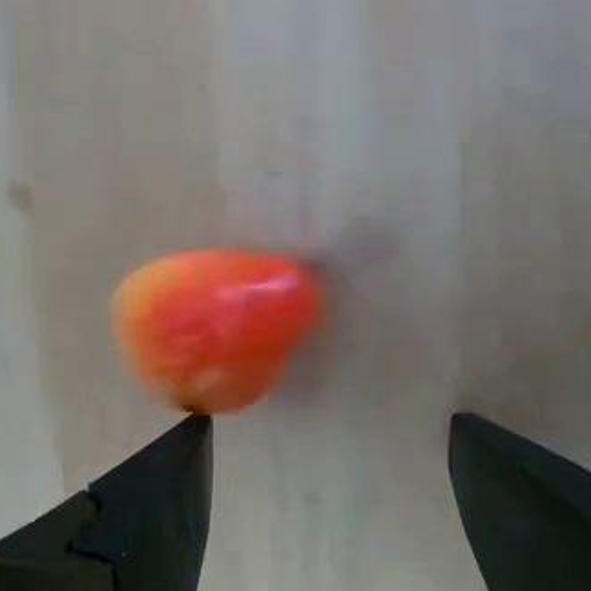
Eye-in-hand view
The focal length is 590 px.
Compute the depth of the small orange-red fruit located at column 216, row 329 in camera coordinates.

10 centimeters.

Before grasping the small orange-red fruit located at column 216, row 329, what lateral and vertical alignment move is needed?

2 centimeters to the left / 2 centimeters up.

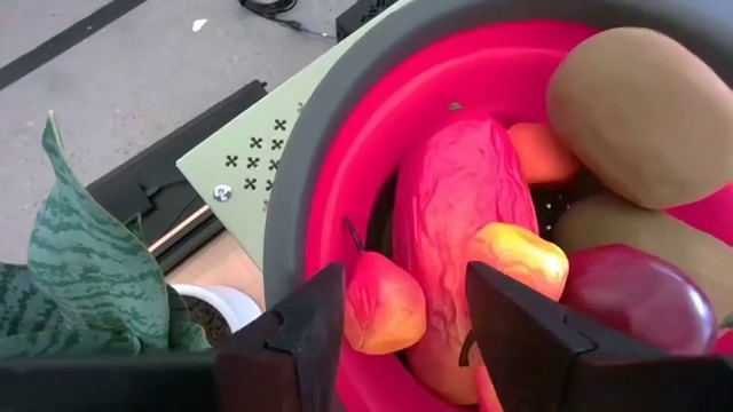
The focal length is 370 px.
Compute the depth of the fruit located at column 481, row 218 in camera coordinates.

13 centimeters.

Before grasping the fruit located at column 481, row 218, what lateral and vertical alignment move is needed?

3 centimeters to the right / 1 centimeter up.

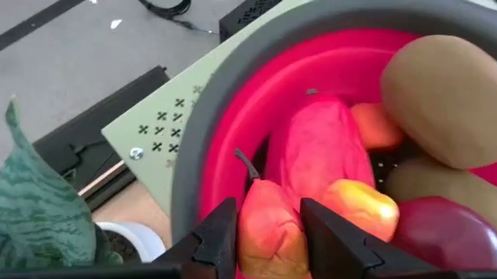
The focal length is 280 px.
Compute the depth of the small red-orange pear-shaped fruit located at column 266, row 227 in camera coordinates.

9 centimeters.

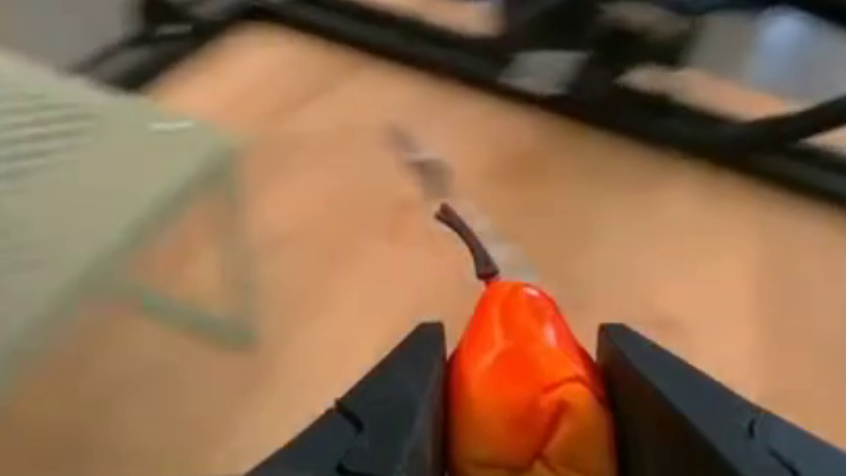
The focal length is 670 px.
Compute the depth of the small orange pear located at column 524, row 404 in camera coordinates.

9 centimeters.

